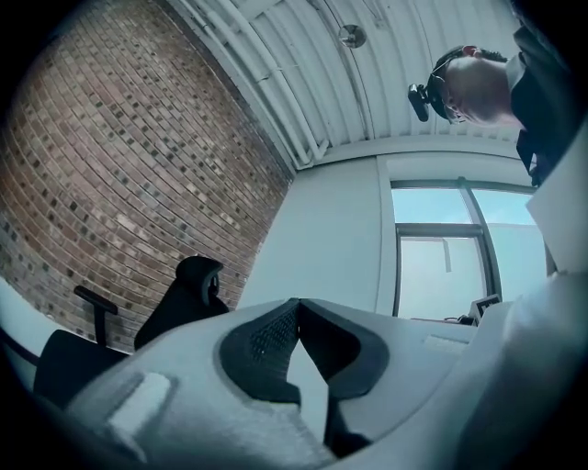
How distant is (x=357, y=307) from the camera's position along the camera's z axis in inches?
26.83

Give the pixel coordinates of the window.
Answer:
[439, 261]

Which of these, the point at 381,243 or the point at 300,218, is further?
the point at 300,218

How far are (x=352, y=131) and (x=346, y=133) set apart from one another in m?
0.068

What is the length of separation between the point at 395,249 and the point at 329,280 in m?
0.464

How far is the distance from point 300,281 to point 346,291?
0.322 meters

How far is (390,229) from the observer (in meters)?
0.829

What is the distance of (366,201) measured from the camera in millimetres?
1067

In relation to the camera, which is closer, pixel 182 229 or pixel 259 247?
pixel 182 229

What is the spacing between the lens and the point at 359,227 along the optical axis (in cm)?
97.1

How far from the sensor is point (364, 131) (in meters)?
1.269

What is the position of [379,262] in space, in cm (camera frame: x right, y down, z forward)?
(52.5, 20.3, 76.4)

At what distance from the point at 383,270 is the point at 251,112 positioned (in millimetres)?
1734

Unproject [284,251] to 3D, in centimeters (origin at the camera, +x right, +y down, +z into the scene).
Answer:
(-8.6, 17.8, 116.8)

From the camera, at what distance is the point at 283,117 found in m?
1.080

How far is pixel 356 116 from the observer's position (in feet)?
3.781

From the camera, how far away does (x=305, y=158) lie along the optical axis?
1.414m

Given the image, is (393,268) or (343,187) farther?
(343,187)
